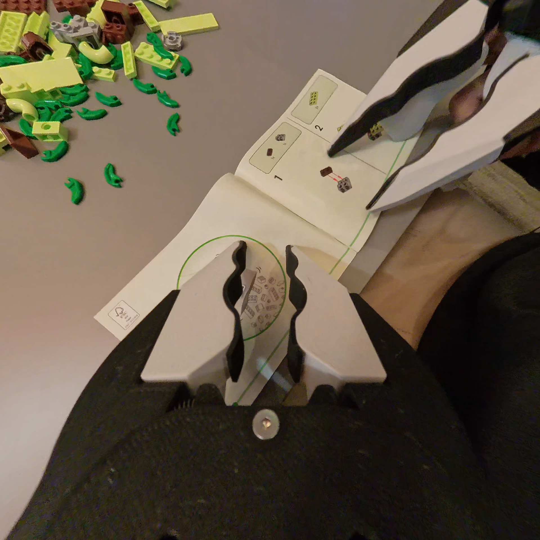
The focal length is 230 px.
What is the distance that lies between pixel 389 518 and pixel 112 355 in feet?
0.25

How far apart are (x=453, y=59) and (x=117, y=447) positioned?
0.22 meters

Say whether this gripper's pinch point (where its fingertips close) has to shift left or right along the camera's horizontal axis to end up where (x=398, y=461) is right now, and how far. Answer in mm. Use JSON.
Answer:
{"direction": "right", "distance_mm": 25}

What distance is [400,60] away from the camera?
5.54 inches

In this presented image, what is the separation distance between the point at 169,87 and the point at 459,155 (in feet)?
0.68

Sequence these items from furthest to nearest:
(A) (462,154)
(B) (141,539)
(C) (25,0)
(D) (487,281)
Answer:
1. (C) (25,0)
2. (D) (487,281)
3. (A) (462,154)
4. (B) (141,539)

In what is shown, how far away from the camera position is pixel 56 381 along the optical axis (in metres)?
0.12

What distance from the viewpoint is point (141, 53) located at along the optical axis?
18.1 cm

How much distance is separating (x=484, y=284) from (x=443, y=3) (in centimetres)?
17.4

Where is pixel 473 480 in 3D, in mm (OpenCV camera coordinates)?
(41, 42, 45)

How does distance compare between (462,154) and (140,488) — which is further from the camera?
(462,154)

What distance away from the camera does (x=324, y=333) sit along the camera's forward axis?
7.6 cm

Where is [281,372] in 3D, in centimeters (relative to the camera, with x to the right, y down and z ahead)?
(0.7, 6.2, 13.6)

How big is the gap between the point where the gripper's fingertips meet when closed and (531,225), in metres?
0.22

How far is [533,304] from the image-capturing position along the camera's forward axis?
0.426 feet

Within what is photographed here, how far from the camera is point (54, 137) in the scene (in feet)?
0.51

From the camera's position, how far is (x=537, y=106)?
0.10 metres

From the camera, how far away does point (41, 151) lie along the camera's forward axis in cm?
15.6

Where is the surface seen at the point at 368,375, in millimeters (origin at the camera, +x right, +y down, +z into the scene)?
(28, 30, 64)

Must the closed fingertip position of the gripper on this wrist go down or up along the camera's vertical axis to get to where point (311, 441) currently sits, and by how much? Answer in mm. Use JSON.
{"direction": "down", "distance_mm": 50}

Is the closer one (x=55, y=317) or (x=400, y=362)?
(x=400, y=362)

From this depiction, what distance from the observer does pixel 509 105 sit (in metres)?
0.11

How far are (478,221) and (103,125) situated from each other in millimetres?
301

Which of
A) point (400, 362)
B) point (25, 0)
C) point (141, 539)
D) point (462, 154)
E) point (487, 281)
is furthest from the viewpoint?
point (25, 0)

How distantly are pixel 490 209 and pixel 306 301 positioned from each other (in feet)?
0.68

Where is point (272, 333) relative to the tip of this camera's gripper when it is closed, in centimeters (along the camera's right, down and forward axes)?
(0.1, 5.4, -1.1)

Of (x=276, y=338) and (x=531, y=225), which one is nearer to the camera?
(x=276, y=338)
